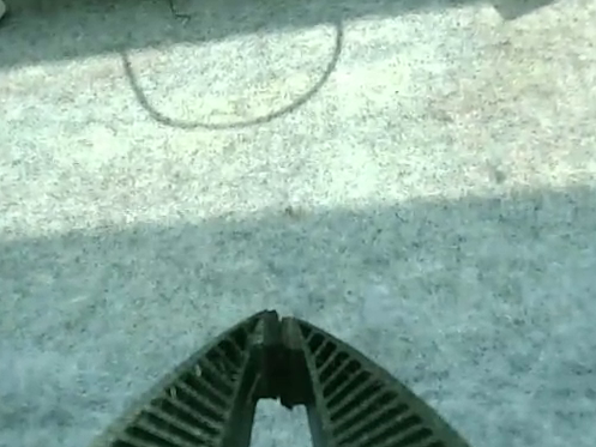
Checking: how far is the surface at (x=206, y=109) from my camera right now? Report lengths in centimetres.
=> 22.6 centimetres.
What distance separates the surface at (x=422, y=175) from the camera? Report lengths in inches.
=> 7.6 inches.
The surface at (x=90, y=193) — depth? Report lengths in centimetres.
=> 21.2 centimetres.
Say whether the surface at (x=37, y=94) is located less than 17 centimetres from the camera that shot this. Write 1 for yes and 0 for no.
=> 0
